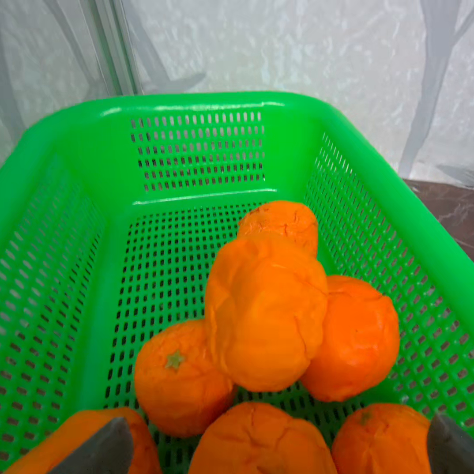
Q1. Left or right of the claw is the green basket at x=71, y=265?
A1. left

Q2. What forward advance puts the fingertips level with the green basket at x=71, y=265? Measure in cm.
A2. about 13.6 cm

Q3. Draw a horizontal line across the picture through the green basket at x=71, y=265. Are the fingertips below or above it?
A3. below

